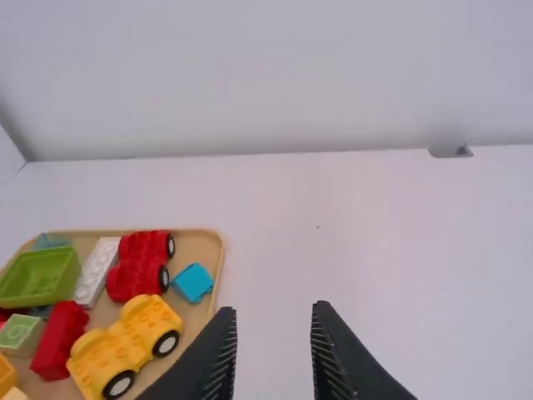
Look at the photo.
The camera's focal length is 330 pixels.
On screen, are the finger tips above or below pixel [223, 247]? below
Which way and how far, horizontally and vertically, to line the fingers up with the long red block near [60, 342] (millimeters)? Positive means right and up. [-195, -170]
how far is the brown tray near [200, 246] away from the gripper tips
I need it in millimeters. 329
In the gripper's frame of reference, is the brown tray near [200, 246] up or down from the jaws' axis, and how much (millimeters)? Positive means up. -157
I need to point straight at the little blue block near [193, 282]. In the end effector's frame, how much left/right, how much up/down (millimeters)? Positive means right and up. [-85, -154]
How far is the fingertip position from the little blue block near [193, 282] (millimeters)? 267
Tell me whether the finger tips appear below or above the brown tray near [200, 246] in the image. below
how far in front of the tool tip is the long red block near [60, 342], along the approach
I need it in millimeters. 138
